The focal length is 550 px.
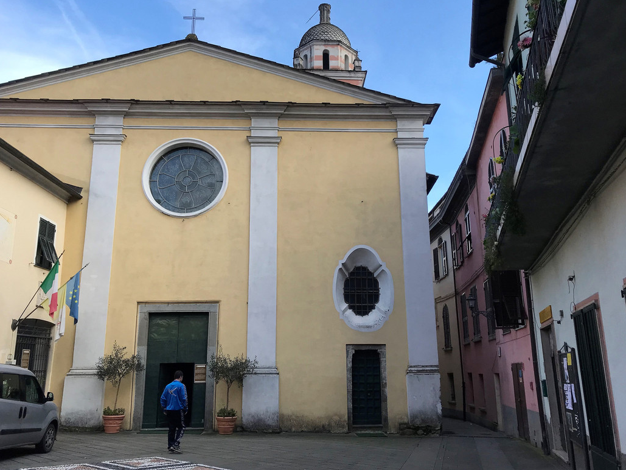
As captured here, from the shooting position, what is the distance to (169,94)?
16.6m

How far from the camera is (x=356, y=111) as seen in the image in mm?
16338

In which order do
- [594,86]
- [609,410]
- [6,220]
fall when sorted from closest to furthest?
[594,86] < [609,410] < [6,220]

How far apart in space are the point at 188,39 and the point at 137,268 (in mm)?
7230

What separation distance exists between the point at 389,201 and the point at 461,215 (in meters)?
6.36

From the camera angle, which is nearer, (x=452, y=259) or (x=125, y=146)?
(x=125, y=146)

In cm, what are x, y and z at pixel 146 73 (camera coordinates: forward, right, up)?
(1677, -506, 489)

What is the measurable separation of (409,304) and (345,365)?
2.36 m

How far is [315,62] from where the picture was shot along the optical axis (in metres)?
29.6

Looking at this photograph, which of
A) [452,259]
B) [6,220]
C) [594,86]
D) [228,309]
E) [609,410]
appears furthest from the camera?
[452,259]

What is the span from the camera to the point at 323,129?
53.6 ft

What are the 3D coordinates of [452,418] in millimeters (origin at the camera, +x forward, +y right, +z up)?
(22660, 5781, -7577)

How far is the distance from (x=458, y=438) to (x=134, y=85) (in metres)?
13.6

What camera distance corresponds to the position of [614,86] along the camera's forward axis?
505 cm

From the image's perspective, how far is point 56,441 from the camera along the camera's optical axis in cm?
1165

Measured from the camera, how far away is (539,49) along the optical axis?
6.00m

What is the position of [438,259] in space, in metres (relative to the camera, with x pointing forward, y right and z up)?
(26.33, 6.03, -1.15)

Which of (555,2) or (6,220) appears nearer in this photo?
(555,2)

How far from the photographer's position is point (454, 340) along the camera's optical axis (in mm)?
23371

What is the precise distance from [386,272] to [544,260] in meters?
5.15

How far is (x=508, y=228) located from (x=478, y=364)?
481 inches

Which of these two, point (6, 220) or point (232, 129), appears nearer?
point (6, 220)

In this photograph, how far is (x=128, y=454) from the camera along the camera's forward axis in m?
10.0
